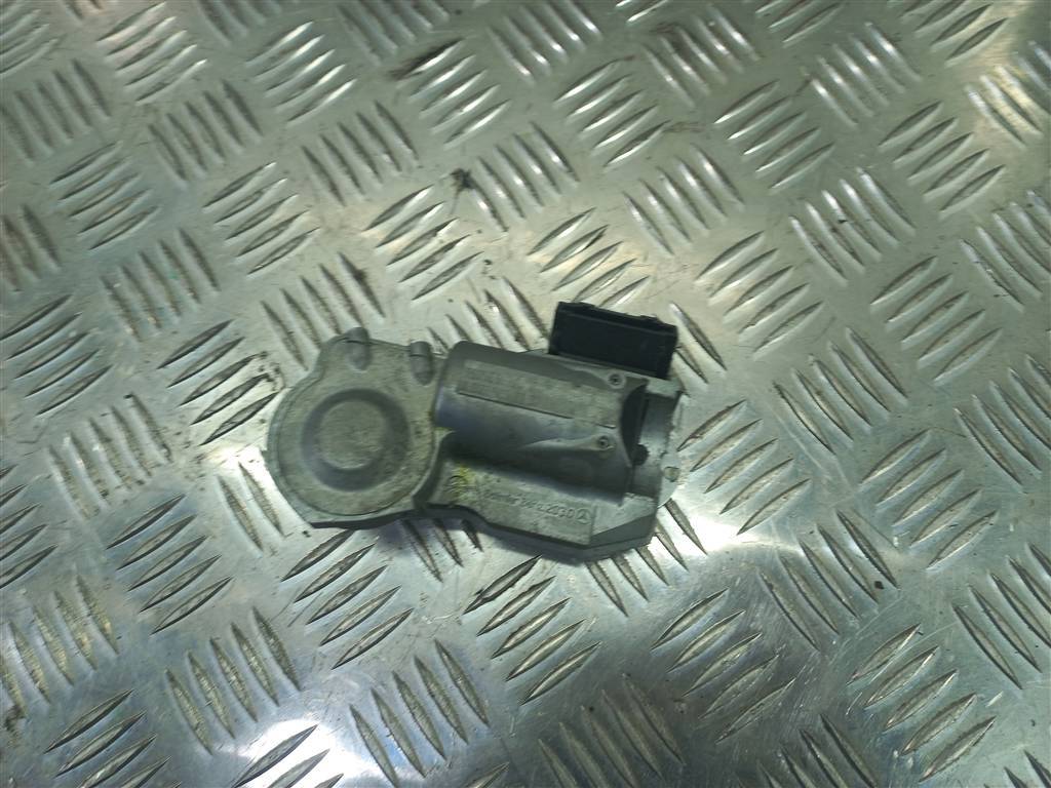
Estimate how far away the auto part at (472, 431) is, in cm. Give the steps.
Endpoints: (270, 420), (676, 467)
True span: about 12.0 cm
Apparent span = sqrt((676 - 270)^2 + (467 - 420)^2) = 409 px
Focal length: about 760 px
Distance = focal length * true span / apparent span = 760 * 12.0 / 409 = 22.3 cm
